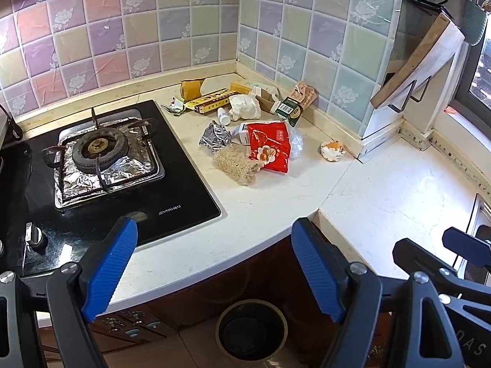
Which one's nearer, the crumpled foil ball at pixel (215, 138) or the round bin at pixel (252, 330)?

The crumpled foil ball is closer.

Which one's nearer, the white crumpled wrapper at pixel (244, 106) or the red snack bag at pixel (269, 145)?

The red snack bag is closer.

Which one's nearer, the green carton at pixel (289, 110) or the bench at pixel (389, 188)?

The bench is closer.

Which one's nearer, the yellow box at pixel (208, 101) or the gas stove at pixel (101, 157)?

The gas stove is closer.

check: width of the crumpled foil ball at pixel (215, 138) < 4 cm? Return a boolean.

False

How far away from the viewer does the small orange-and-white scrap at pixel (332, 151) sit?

The small orange-and-white scrap at pixel (332, 151) sits about 47.9 cm away.

